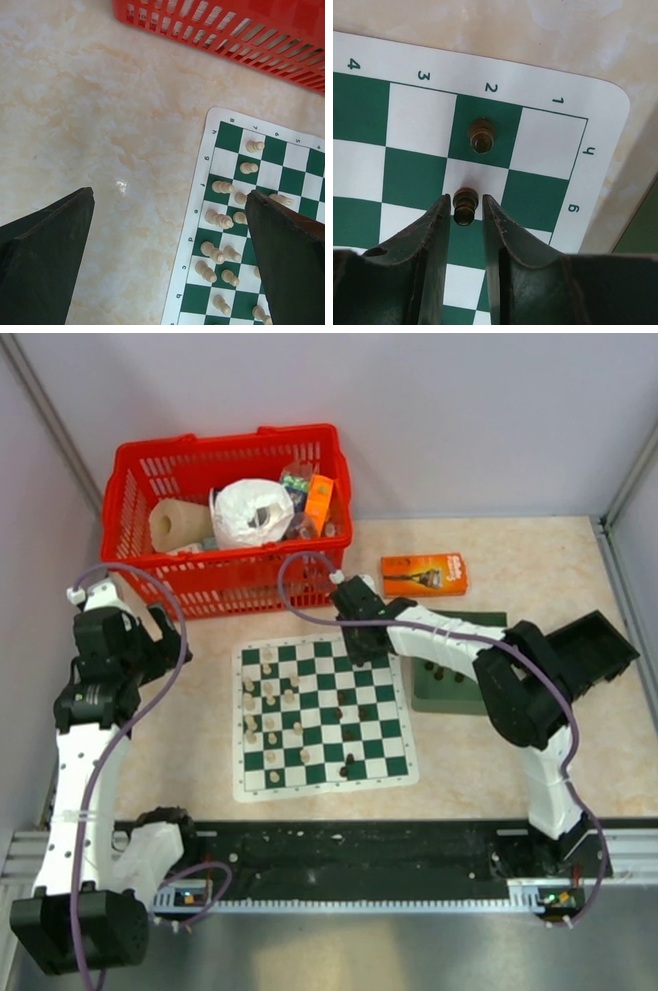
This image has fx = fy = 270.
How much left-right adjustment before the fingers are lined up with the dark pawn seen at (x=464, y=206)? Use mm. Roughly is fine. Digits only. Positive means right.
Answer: -1
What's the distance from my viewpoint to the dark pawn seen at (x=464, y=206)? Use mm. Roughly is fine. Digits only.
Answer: 147
